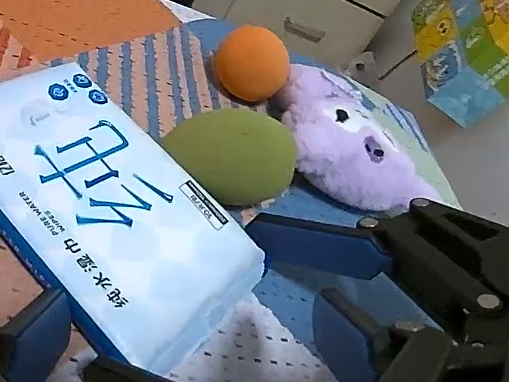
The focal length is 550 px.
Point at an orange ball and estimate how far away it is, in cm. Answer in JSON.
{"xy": [251, 63], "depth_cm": 28.7}
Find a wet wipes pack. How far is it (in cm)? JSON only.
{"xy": [100, 217], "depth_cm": 17.7}
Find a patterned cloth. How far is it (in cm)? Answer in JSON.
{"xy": [63, 11], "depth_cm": 28.7}
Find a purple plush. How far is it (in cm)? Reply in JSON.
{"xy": [350, 151], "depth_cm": 25.1}
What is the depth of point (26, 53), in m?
0.25
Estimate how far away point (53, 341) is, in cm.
13.0
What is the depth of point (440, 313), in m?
0.16
